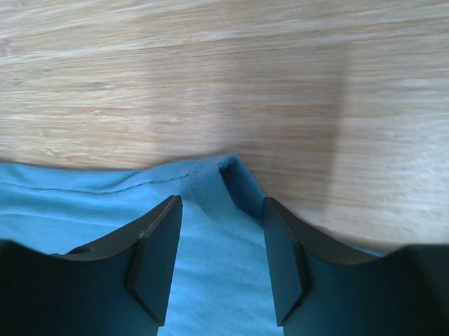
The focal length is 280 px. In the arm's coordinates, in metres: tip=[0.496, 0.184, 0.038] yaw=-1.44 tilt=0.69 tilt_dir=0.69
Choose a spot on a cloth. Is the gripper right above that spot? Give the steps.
Cloth: at (55, 210)
Where the gripper would land: (222, 198)
Error right in the image ≈ -0.159 m
Error up in the image ≈ -0.043 m
Image right, in the arm's axes = (cos(yaw), sin(yaw)) = (cos(-1.44), sin(-1.44)) = (0.130, -0.991)
Image up, in the arm's axes = (-sin(yaw), cos(yaw)) = (0.991, 0.130)
Move = error right · image right + error up · image up = -0.159 · (0.130, -0.991) + (-0.043) · (0.991, 0.130) = (-0.063, 0.152) m
Target = tip + move = (0.496, 0.184) + (-0.063, 0.152) = (0.433, 0.336) m
Distance to move = √((-0.063)² + 0.152²) = 0.165 m
Lined up (within 0.02 m)? 0.165 ≥ 0.02, so no
